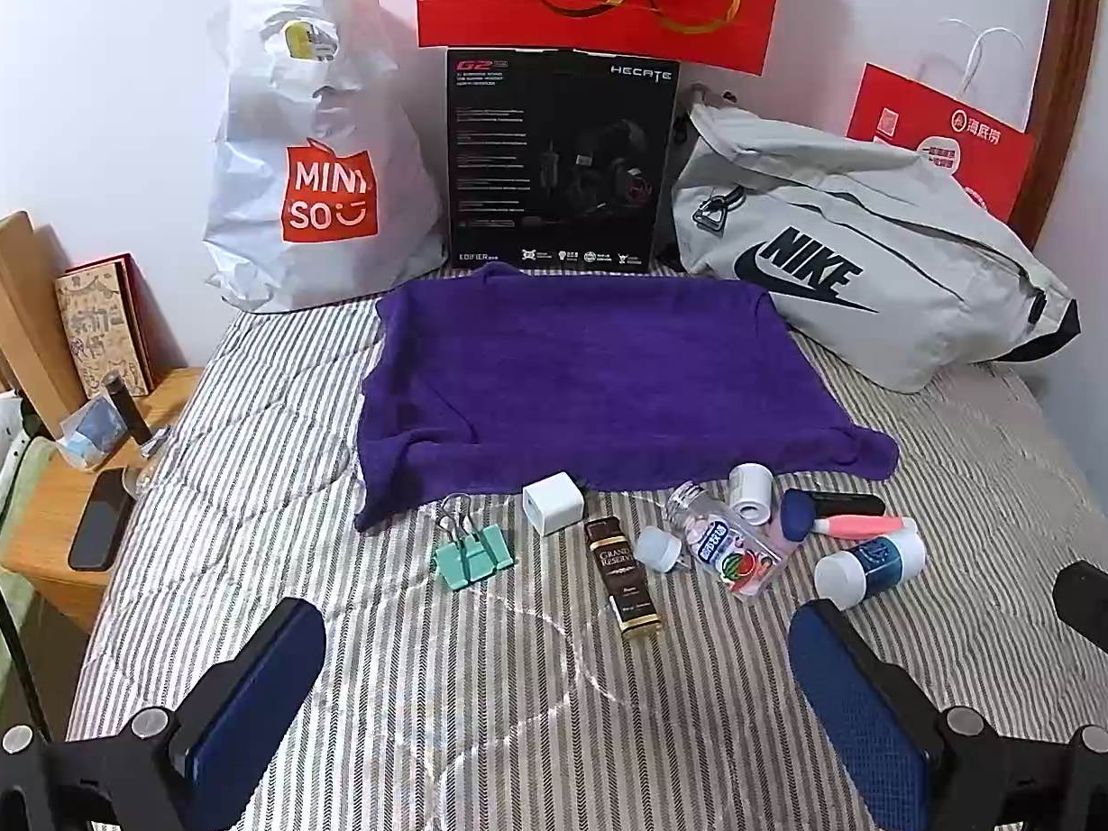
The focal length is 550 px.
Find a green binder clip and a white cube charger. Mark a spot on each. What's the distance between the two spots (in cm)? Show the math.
Green binder clip: pixel (474, 557), depth ≈ 31.3 cm
White cube charger: pixel (554, 504), depth ≈ 32.7 cm
Difference across the image ≈ 5.5 cm
Depth difference = 32.7 − 31.3 = 1.4 cm
Distance = √(difference across the image² + depth difference²) = √(5.5² + 1.4²) = 5.7 cm
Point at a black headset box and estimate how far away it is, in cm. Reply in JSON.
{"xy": [554, 138], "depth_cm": 45.4}
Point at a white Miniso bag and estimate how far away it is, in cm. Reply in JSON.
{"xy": [324, 207], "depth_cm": 40.1}
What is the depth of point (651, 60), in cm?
39.9
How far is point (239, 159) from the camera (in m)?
0.380
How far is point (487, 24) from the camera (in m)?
0.368
